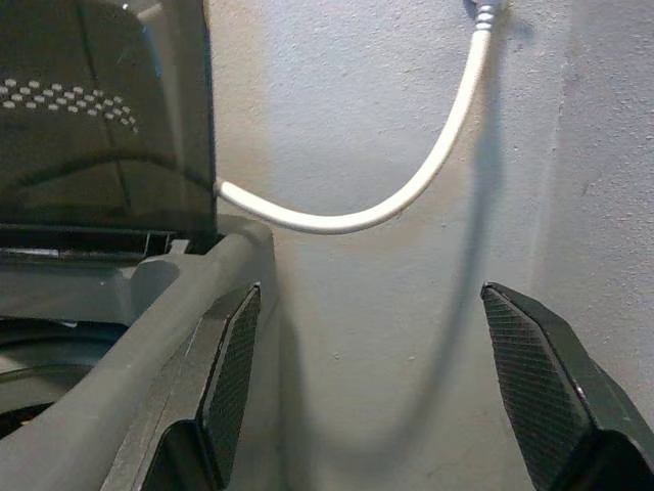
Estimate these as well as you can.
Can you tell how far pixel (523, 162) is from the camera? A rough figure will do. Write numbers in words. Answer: Forty-two centimetres
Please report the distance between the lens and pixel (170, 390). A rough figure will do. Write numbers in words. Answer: Seven centimetres
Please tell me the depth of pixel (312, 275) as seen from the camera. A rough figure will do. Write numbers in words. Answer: Forty-seven centimetres
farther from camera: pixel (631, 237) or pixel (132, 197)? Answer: Pixel (132, 197)
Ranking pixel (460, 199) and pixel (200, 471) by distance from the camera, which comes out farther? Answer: Pixel (460, 199)
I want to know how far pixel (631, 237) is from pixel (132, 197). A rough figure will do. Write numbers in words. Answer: Forty-one centimetres
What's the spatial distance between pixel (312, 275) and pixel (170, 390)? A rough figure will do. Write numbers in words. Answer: Forty centimetres
